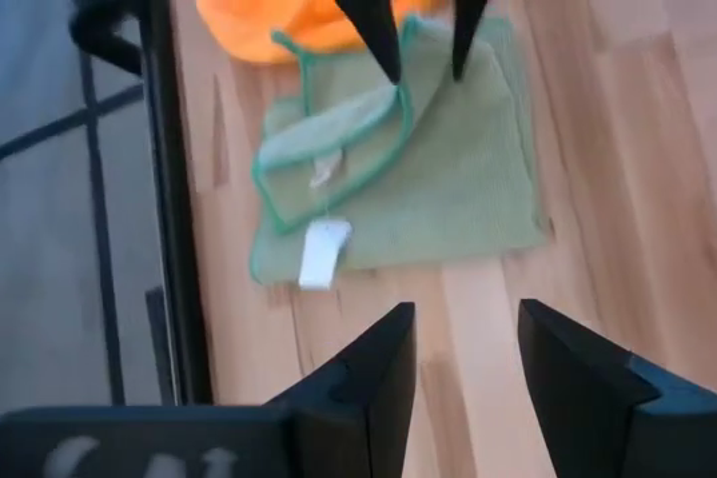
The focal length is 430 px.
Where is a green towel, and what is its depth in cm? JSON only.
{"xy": [430, 188], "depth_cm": 31.5}
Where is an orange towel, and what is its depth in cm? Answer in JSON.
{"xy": [243, 20], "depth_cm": 36.7}
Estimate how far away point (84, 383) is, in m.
1.682
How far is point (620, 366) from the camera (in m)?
0.070
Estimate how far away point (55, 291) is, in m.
1.767
